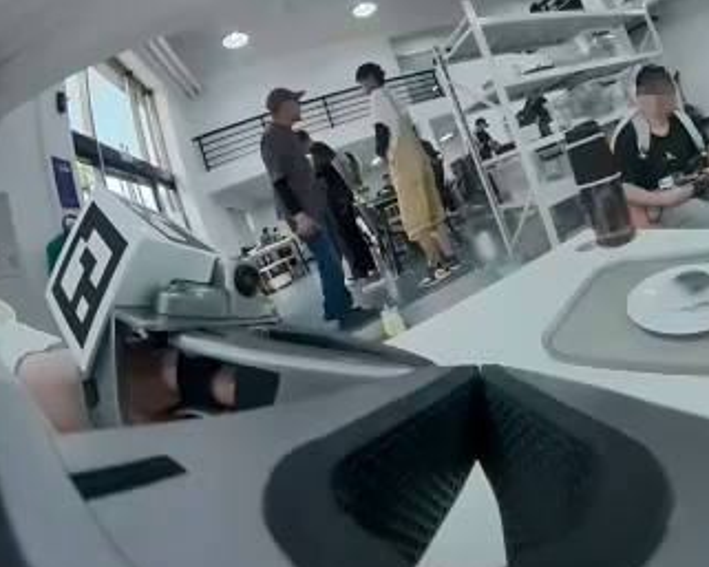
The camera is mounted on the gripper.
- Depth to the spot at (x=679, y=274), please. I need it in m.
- 0.280 metres
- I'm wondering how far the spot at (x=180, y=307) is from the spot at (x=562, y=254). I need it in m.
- 0.694 metres
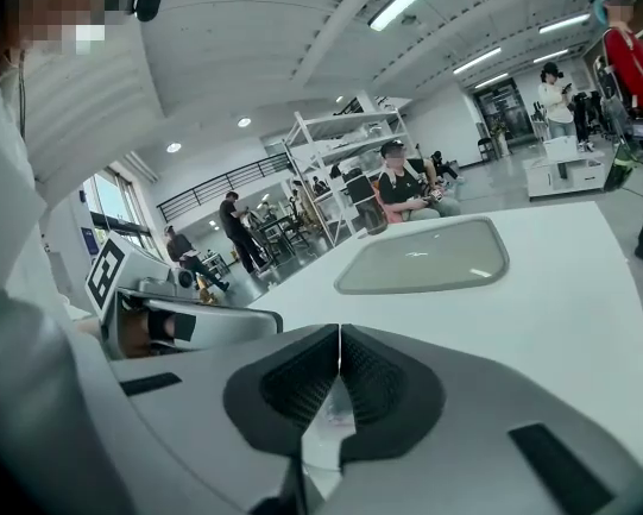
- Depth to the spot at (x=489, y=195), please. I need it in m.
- 1.970 metres
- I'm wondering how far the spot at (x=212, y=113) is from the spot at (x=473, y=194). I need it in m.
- 4.193 metres
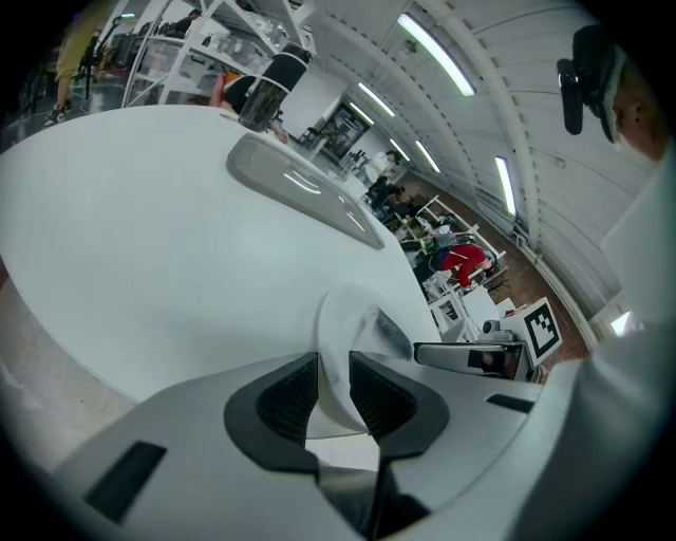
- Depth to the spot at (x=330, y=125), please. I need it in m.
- 4.307 metres
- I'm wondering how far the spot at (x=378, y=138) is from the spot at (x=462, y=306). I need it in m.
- 5.872 metres
